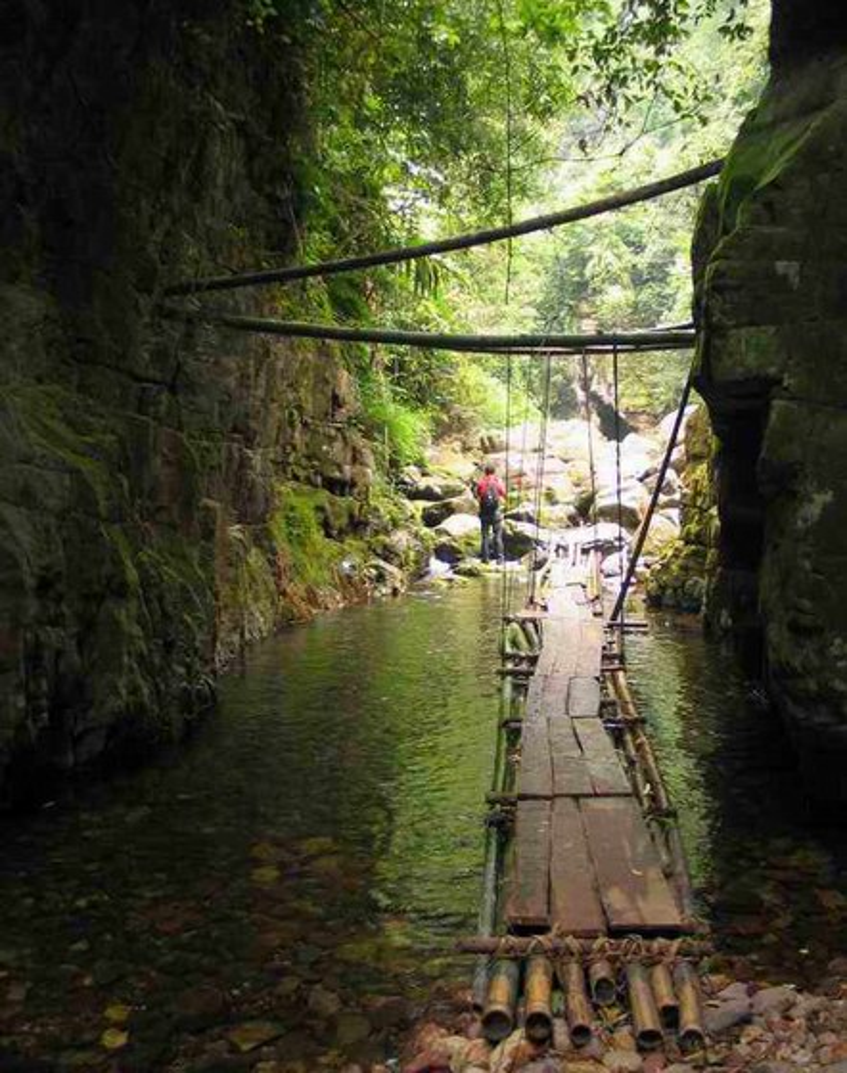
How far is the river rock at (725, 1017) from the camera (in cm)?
356.1
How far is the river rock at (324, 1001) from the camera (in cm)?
397.5
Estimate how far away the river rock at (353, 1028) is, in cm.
378.7
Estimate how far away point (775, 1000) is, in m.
3.695
